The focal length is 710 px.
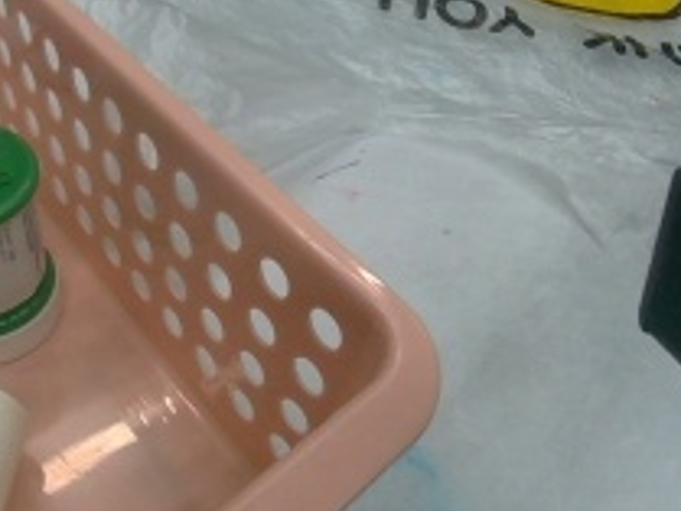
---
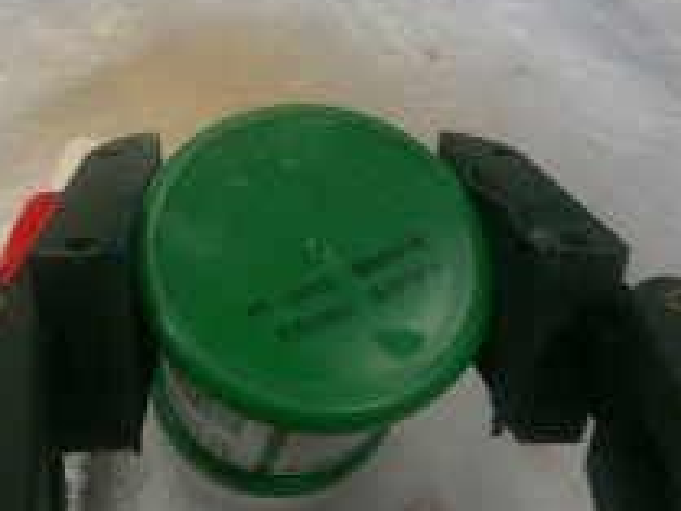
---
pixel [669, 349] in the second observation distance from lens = 2.7 inches.
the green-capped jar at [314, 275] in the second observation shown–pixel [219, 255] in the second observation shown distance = 0.4 inches.
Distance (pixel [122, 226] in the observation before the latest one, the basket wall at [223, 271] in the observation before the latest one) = 1.8 inches.
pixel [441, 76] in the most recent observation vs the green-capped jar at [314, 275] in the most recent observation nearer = The green-capped jar at [314, 275] in the most recent observation.
